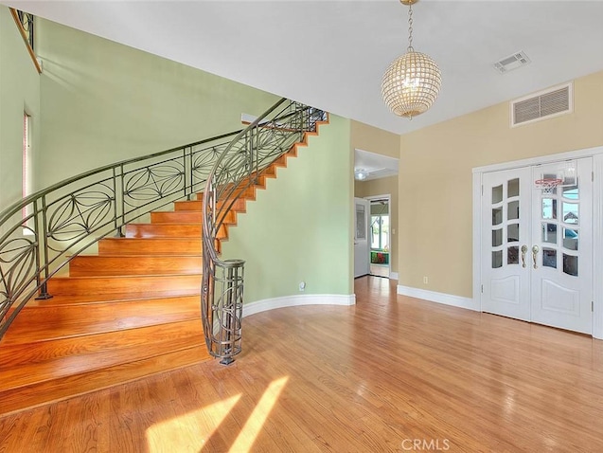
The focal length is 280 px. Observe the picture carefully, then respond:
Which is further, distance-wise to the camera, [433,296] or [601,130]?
[433,296]

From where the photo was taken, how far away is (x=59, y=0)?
214cm

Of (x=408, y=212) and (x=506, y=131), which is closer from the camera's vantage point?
(x=506, y=131)

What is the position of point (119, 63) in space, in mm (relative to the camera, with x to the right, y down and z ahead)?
(-2793, -2496, 4258)

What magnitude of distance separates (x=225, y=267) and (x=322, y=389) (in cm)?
131

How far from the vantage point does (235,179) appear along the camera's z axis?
3947 mm

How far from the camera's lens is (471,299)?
4359 mm

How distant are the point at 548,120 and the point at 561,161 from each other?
0.57 meters

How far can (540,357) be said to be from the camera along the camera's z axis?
2.72 metres

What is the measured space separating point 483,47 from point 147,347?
14.0 ft

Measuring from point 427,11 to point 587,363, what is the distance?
349cm

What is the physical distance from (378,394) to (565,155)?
12.3ft

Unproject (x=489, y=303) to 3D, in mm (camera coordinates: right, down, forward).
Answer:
(2842, 1163, 4171)

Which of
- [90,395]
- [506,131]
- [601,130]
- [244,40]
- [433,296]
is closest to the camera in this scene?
[90,395]

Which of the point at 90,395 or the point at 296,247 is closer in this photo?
the point at 90,395

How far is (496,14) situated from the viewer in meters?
2.33

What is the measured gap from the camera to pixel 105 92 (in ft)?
13.5

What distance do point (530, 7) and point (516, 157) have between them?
7.17 ft

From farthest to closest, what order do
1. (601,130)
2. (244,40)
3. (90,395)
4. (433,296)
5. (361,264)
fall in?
1. (361,264)
2. (433,296)
3. (601,130)
4. (244,40)
5. (90,395)

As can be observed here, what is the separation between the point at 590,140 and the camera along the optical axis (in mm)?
3295

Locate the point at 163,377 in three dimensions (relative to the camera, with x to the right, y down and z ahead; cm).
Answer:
(-119, 130, 239)

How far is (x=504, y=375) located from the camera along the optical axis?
2.39 m

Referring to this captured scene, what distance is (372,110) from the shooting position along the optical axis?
4.25 m
